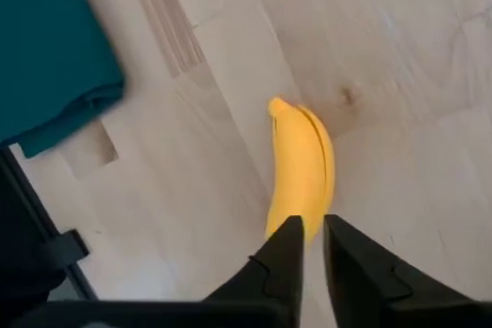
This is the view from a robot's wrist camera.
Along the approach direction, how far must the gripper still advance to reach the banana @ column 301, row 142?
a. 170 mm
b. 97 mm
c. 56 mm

b.

